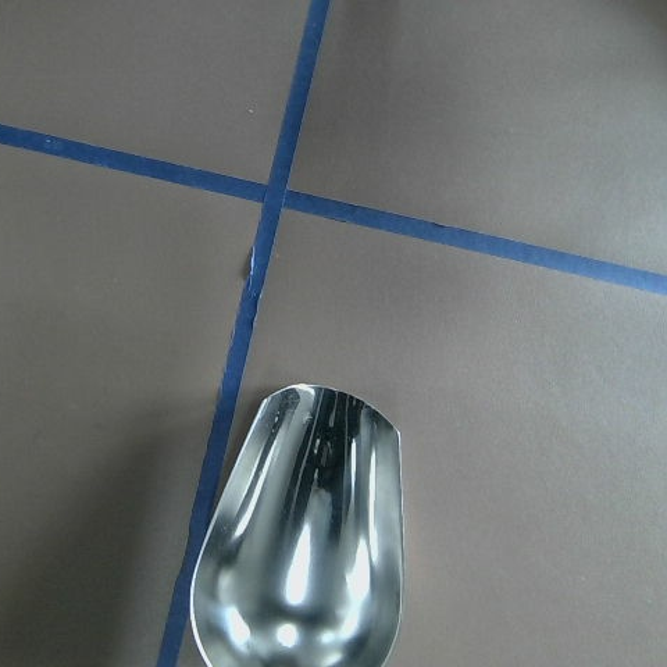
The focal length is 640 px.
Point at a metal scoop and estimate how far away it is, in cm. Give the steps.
Location: (296, 582)
Endpoints: (210, 525), (402, 525)
Span in pixels = 402 - 210 = 192 px
Real span ~ 9.6 cm
Depth = focal length * real span / span in pixels = 640 * 9.6 / 192 = 32.0 cm
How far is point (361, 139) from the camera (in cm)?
34.3
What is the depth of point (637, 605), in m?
0.339
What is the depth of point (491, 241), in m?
0.342
